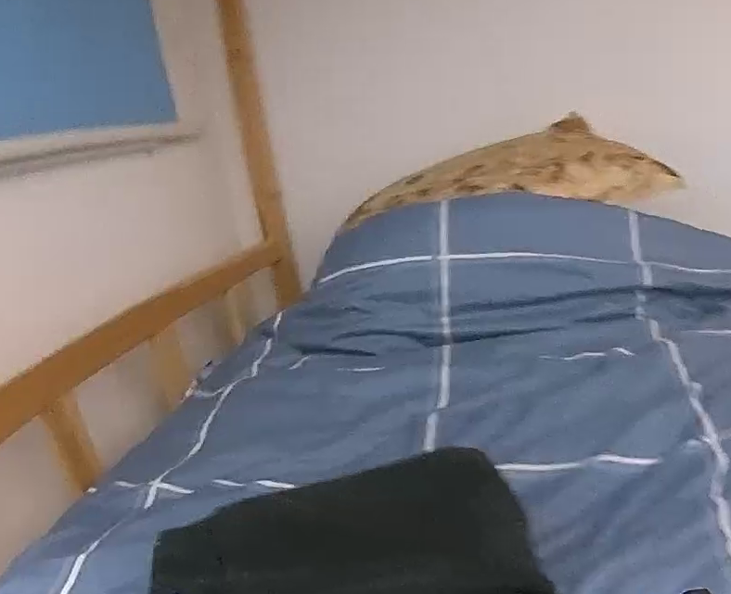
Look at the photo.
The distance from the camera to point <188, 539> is 382 mm.
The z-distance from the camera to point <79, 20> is 914 mm.
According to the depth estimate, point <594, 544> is 440 mm from the camera.
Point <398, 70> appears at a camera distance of 1316 mm.
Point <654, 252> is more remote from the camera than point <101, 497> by 247 mm.
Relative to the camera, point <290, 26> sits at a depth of 1349 mm.
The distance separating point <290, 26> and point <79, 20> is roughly 575 mm.
